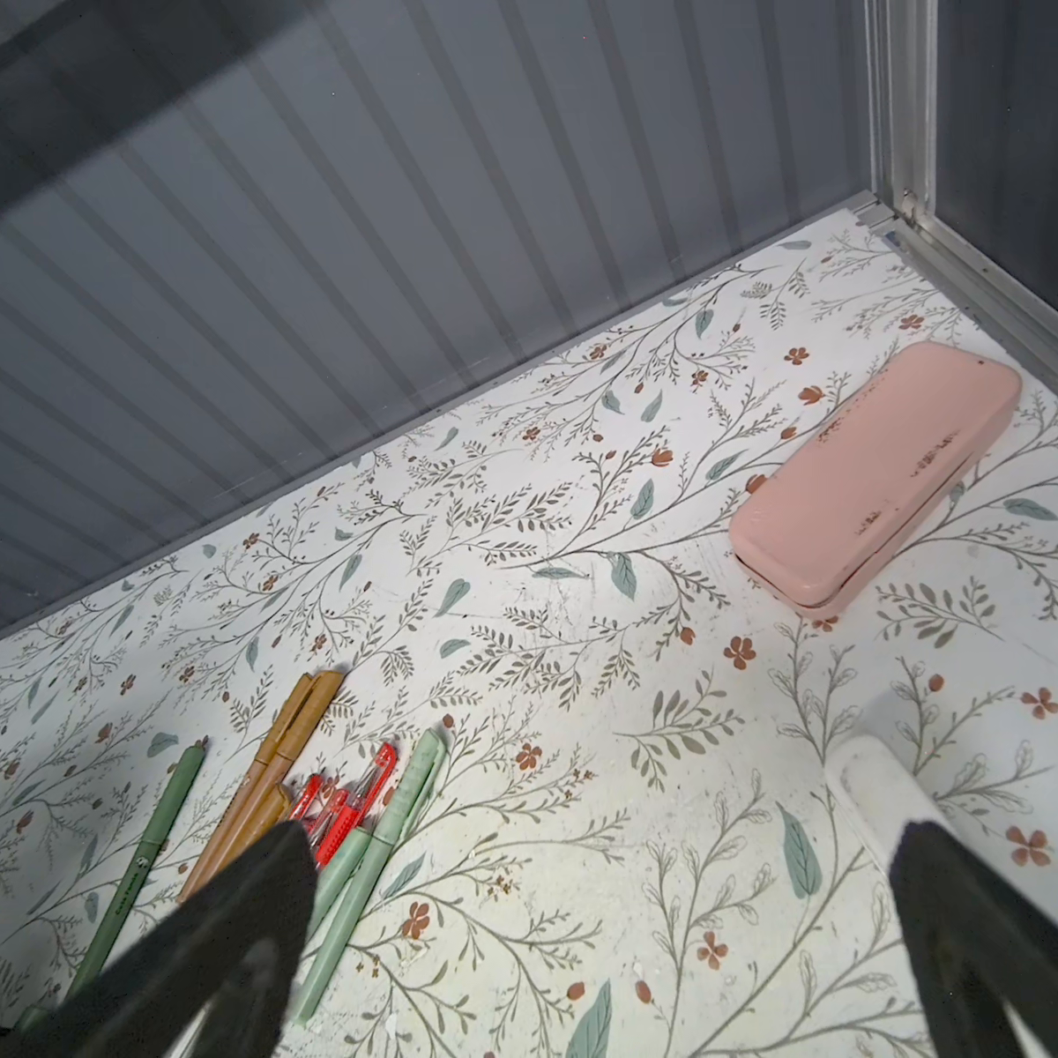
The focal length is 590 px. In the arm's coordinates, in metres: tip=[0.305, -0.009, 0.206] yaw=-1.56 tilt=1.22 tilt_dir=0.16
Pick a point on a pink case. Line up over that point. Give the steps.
Pink case: at (878, 475)
Going straight down, the gripper lands at: (798, 992)
Error right in the image ≈ 0.085 m
Error up in the image ≈ 0.194 m
Image right, in the arm's axes = (cos(yaw), sin(yaw)) = (cos(-1.56), sin(-1.56)) = (0.011, -1.000)
Image up, in the arm's axes = (-sin(yaw), cos(yaw)) = (1.000, 0.011)
Move = error right · image right + error up · image up = 0.085 · (0.011, -1.000) + 0.194 · (1.000, 0.011) = (0.195, -0.083) m
Target = tip + move = (0.305, -0.009) + (0.195, -0.083) = (0.500, -0.092) m
Distance to move = √(0.195² + (-0.083)²) = 0.212 m
Lined up before the move (within 0.02 m)? 0.212 ≥ 0.02, so no
